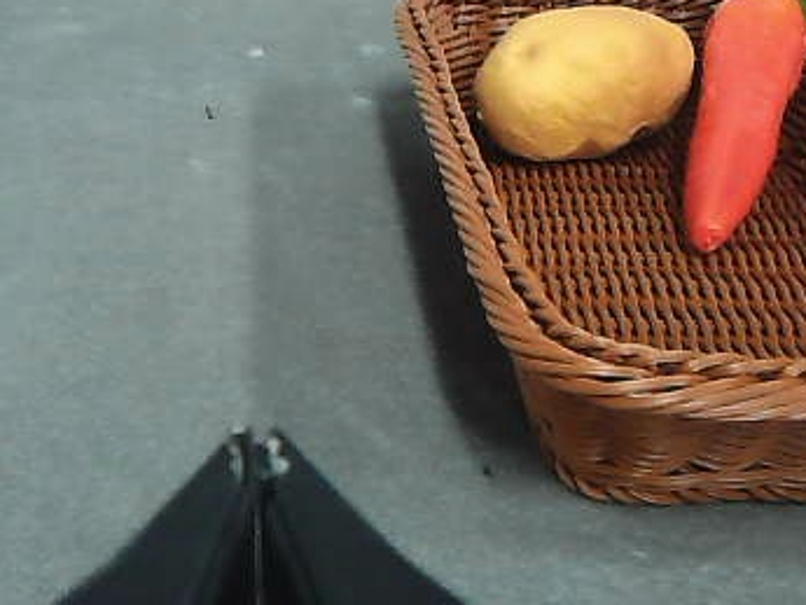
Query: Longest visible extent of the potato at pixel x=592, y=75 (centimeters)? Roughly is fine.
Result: Roughly 9 cm.
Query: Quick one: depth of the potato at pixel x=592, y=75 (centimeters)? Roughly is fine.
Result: Roughly 41 cm.
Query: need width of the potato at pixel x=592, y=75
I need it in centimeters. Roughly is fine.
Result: Roughly 6 cm.
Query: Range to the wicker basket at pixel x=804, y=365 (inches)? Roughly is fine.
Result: Roughly 10 in.
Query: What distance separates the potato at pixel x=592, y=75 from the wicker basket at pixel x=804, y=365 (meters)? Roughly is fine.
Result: Roughly 0.19 m.
